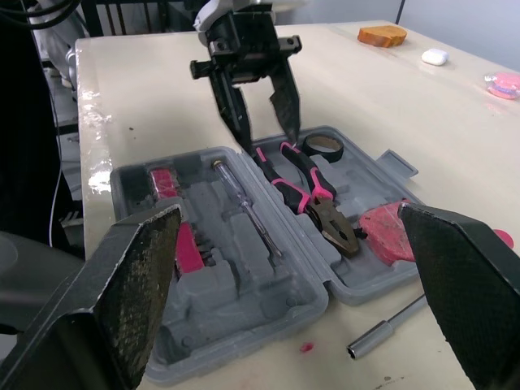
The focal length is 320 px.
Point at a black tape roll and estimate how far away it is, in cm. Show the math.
Pixel: (323, 141)
Opposite edges: (303, 141), (342, 153)
Size in the image = √((342 - 303)² + (153 - 141)²) = 41 px
Actual size ≈ 4.4 cm
Depth = focal length · actual size / size in the image = 320 · 4.4 / 41 = 34.3 cm
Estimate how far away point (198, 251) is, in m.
0.230
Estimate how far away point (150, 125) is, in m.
0.398
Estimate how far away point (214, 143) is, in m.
0.377
